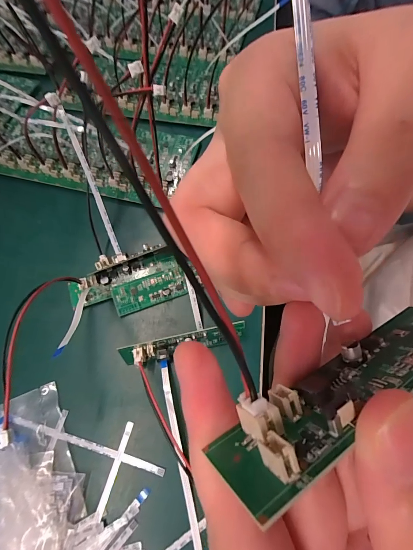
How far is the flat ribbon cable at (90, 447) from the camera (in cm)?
18.0
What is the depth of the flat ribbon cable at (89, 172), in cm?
20.8
